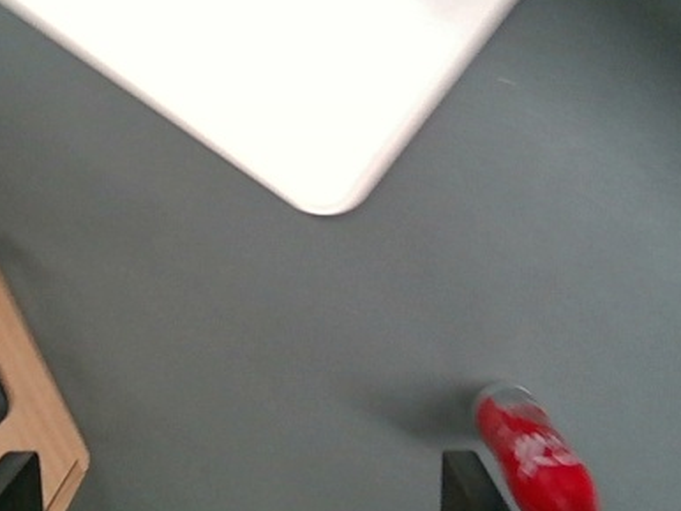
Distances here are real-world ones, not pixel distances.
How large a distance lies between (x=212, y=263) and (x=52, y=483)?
0.204 metres

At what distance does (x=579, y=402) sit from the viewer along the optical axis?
584 mm

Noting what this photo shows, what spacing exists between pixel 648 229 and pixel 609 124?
90mm

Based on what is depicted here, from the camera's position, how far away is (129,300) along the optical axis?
1.753ft

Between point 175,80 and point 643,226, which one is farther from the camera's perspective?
point 643,226

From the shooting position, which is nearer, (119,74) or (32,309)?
(119,74)

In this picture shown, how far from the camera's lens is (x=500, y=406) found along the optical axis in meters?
0.561

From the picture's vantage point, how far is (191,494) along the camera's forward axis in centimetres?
58.1

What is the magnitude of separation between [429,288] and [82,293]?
27.8 centimetres

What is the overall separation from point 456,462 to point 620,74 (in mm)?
461

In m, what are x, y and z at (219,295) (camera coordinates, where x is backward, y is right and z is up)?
(-0.539, -0.097, -0.031)

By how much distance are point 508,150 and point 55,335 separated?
388 millimetres

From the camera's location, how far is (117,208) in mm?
515

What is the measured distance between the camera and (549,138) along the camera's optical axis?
1.734 feet

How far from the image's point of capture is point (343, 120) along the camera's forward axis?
512 millimetres

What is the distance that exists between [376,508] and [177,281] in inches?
10.26

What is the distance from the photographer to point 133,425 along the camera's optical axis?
22.13 inches

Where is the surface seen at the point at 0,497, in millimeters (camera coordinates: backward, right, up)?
(-117, -60, -43)

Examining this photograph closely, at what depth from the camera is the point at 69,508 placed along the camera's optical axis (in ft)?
1.900

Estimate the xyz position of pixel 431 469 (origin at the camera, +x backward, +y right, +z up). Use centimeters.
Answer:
(-59.0, 7.5, -18.1)
